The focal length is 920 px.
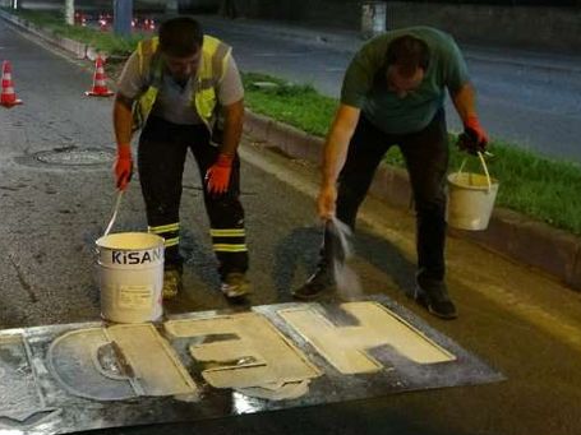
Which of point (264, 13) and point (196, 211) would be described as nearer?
point (196, 211)

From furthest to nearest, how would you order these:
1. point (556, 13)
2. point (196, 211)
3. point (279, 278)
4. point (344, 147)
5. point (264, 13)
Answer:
1. point (264, 13)
2. point (556, 13)
3. point (196, 211)
4. point (279, 278)
5. point (344, 147)

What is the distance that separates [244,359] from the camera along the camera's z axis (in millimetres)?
4186

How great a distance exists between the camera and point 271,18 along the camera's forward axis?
3704 cm

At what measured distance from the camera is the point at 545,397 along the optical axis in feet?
13.0

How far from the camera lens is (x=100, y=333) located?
4.38 m

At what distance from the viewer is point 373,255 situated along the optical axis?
5976mm

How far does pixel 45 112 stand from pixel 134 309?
24.4ft

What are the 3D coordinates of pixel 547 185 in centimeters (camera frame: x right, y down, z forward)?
(188, -23, 683)

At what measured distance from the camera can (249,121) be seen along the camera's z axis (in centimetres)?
1029

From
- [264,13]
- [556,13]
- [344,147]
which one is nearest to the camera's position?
[344,147]

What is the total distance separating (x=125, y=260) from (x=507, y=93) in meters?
11.2

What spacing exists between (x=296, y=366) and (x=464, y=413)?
0.78 m

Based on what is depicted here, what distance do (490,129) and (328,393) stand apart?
24.3 feet

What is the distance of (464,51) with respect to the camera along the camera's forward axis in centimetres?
2170

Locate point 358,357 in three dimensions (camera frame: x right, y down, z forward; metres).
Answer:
(0.31, 0.65, 4.29)

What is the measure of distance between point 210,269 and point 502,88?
10705mm

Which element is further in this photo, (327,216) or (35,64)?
(35,64)

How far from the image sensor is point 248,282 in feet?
16.8

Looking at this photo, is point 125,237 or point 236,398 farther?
point 125,237

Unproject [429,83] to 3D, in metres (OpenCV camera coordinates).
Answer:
(0.68, -0.65, 4.51)

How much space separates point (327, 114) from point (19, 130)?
11.1ft

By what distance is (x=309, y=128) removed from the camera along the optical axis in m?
9.16
